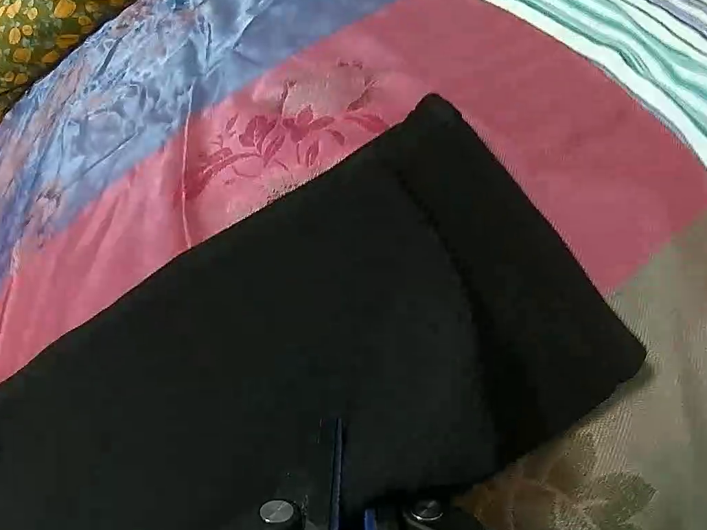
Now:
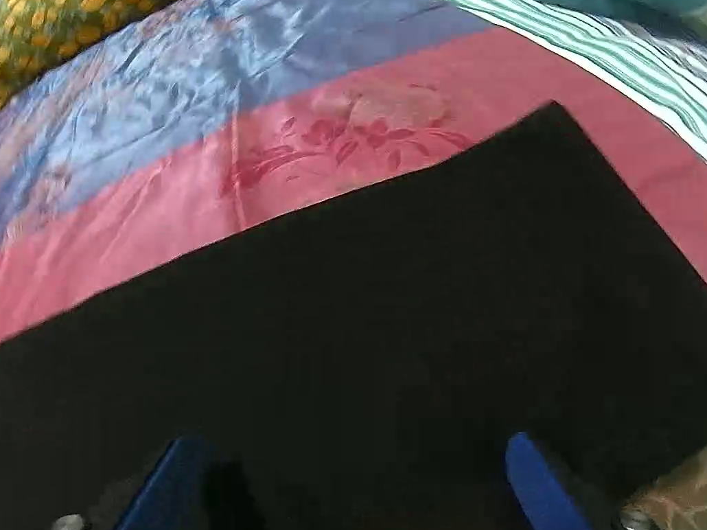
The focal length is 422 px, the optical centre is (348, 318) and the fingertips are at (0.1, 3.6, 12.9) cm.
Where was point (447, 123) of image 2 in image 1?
[365, 104]
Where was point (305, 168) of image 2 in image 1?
[239, 171]
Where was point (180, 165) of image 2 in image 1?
[144, 177]
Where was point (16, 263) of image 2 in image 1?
[23, 286]
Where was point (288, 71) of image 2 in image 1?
[237, 63]
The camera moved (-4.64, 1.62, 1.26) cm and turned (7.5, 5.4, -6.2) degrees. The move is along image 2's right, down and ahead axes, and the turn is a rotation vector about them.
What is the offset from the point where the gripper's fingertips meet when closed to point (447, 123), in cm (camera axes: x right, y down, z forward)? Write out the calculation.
Match in image 1: (365, 104)
Lens distortion: large, but it mostly cancels out here
With the camera's turn undone = (365, 104) rotated by (-7.5, -5.4, 6.2) degrees = (344, 170)
Disparity in x = 344 - 447 = -103 px
Pixels from centre = 344 - 348 = -4 px
Depth = (focal length * move right - pixels from centre * move ahead) / disparity = (422 * (-4.64) - (-4) * 1.26) / (-103) = (-1958.08 - (-5.04)) / (-103) = -1953.04 / (-103) = 19.0 cm
Right of the camera ~ 4.9 cm
Down from the camera ~ -9.8 cm
Offset = (right, down, depth) - fingertips = (4.9, -9.8, 19.0) - (0.1, 3.6, 12.9) = (4.8, -13.4, 6.1) cm
Between the fingers? no
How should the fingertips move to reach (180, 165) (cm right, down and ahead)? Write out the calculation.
Match in image 1: (144, 177)
Lens distortion: too large to triangulate
Depth ~ 22.5 cm
Right of the camera ~ -10.0 cm
Down from the camera ~ -9.1 cm
Offset = (right, down, depth) - fingertips = (-10.0, -9.1, 22.5) - (0.1, 3.6, 12.9) = (-10.1, -12.7, 9.6) cm
Between the fingers? no
